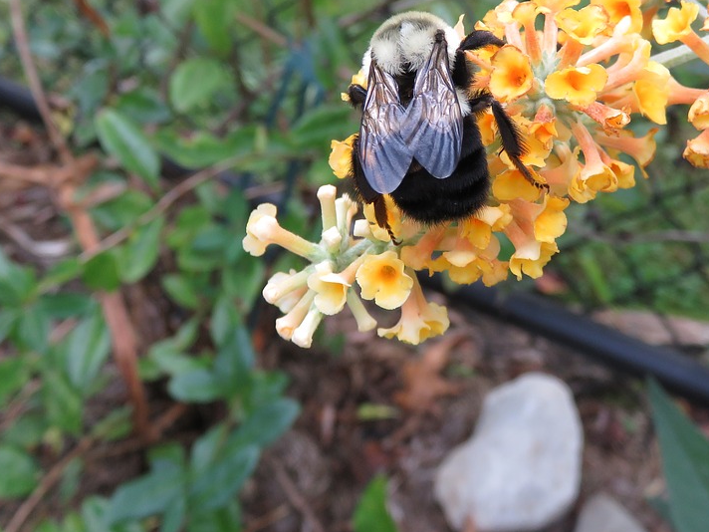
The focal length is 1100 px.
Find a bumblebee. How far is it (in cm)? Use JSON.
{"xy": [426, 124], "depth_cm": 12.1}
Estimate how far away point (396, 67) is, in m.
0.133
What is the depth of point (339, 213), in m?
0.116
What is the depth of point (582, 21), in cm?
11.1
